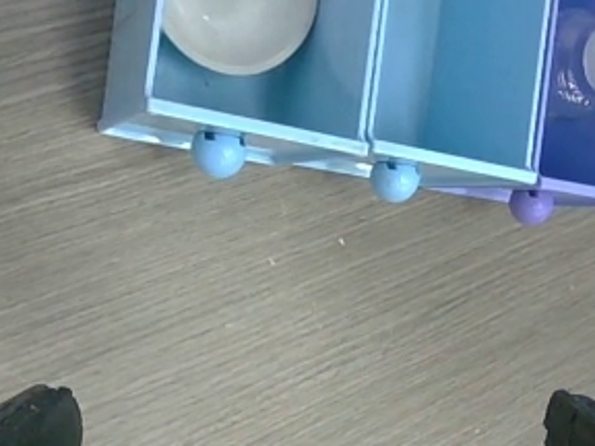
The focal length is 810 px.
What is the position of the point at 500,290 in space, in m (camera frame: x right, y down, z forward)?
(0.102, 0.034, 0.401)

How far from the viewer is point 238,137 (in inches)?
10.95

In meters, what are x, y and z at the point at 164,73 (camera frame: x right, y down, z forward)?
(-0.049, -0.055, 0.310)

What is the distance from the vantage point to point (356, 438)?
1.191 feet

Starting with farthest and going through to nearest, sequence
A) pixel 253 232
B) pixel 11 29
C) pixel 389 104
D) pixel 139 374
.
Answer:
1. pixel 389 104
2. pixel 253 232
3. pixel 139 374
4. pixel 11 29

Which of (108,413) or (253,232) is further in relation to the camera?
(253,232)

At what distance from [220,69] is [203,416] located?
5.41 inches

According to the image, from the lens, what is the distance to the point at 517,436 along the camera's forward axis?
0.41 meters

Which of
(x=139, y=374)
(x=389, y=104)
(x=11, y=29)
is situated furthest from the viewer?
(x=389, y=104)

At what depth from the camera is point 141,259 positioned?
31.6 cm

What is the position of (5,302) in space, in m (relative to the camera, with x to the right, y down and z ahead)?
(-0.105, 0.029, 0.293)

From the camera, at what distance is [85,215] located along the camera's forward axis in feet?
1.00

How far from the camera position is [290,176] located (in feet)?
1.13

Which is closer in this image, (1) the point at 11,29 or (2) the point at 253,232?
(1) the point at 11,29

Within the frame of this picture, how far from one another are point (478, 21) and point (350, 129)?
103mm

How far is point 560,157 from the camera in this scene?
0.38 meters

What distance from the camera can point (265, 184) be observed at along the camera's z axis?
1.115 ft

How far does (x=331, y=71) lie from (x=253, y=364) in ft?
0.41

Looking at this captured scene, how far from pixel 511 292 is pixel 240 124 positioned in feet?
0.69

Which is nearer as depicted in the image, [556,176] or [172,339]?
[172,339]

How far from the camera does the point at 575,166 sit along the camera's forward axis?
1.219ft

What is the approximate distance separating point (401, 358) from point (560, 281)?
106 mm

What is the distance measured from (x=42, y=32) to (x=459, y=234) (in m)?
0.20
